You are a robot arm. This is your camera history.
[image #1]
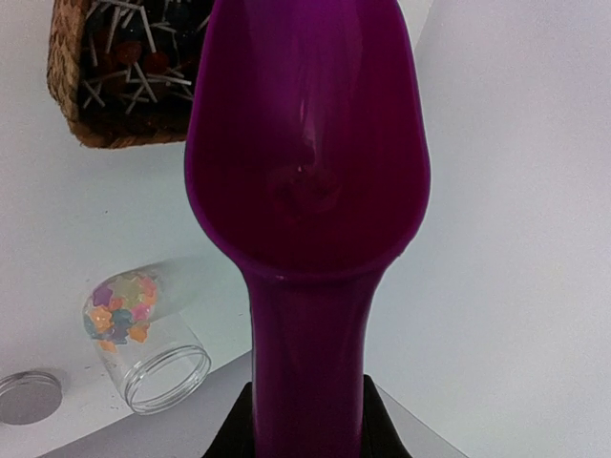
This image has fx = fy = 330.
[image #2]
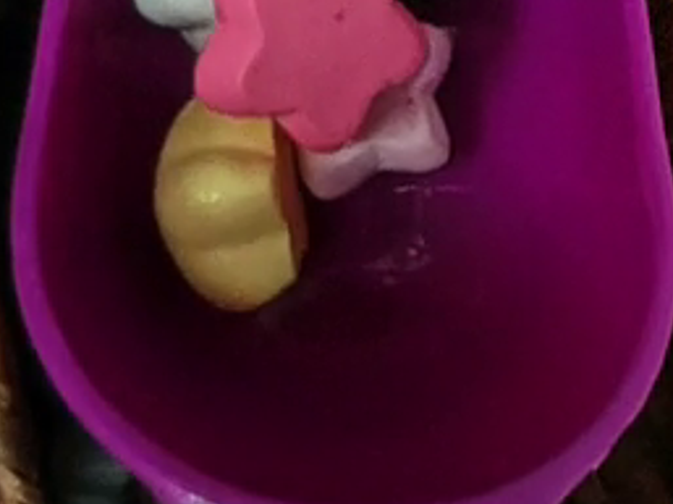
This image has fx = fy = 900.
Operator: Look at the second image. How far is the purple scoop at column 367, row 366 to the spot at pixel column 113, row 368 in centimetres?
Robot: Around 3.1 centimeters.
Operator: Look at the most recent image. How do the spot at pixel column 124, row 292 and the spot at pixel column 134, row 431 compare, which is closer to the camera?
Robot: The spot at pixel column 134, row 431.
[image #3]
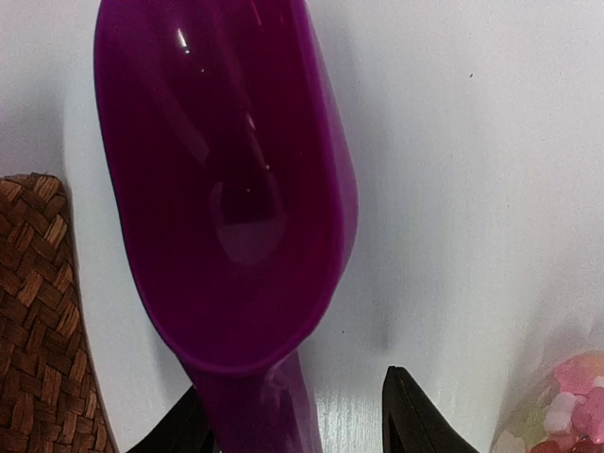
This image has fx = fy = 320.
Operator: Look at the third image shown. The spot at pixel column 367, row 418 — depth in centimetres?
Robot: Around 10.4 centimeters.
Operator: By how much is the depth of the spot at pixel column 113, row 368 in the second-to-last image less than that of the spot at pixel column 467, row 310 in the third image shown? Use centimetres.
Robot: 3.0 centimeters.
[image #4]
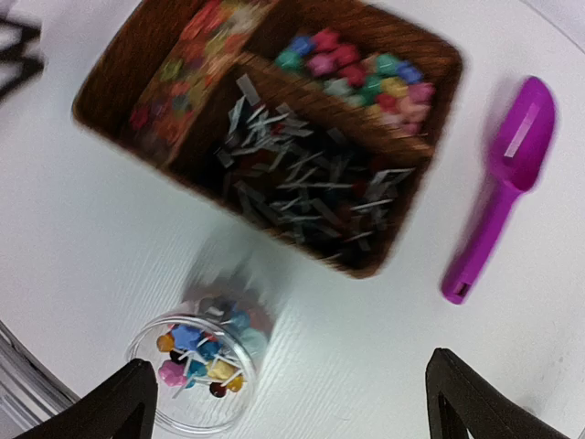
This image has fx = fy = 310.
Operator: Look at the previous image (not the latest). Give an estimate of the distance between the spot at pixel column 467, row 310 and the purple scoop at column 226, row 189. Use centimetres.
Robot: Around 9.2 centimeters.
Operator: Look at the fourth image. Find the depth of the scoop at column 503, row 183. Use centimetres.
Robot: Around 21.7 centimeters.
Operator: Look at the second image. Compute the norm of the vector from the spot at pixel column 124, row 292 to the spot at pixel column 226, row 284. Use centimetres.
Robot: Around 1.2 centimeters.
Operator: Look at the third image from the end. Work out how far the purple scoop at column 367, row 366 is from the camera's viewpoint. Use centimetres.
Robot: Around 9.3 centimeters.
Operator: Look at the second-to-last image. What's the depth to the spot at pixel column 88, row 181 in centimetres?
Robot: Around 10.7 centimeters.
